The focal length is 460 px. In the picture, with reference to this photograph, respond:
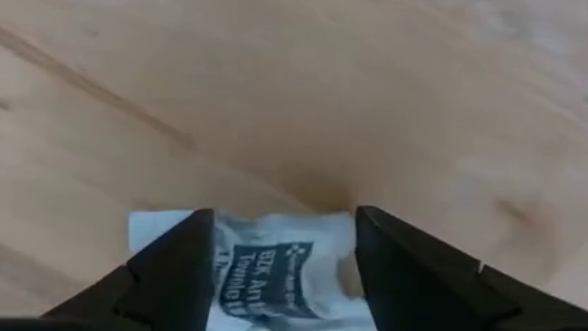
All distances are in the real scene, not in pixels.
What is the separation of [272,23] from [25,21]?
0.053m

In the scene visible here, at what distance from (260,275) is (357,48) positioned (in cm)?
5.5

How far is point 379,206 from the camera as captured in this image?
0.373 ft

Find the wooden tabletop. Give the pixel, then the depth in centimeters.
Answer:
(351, 18), 10.0 centimeters

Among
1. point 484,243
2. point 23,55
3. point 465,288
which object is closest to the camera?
point 465,288

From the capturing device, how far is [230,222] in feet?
0.353

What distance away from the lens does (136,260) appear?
0.242 feet

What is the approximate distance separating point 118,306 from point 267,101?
0.057 meters

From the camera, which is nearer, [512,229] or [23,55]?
[23,55]

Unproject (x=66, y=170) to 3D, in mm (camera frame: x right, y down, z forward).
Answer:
(-52, 1, 99)

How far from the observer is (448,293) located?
7.0cm

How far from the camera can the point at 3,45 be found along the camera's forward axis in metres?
0.089

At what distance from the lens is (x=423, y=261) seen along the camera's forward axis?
7.8cm

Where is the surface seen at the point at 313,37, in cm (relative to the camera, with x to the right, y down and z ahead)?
(0.4, -2.8, 10.0)

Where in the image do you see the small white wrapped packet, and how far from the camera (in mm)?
(271, 281), 103 mm

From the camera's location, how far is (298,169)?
0.354 ft

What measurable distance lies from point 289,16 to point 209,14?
0.017 m

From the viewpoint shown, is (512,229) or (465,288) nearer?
(465,288)

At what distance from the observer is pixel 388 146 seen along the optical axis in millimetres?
110
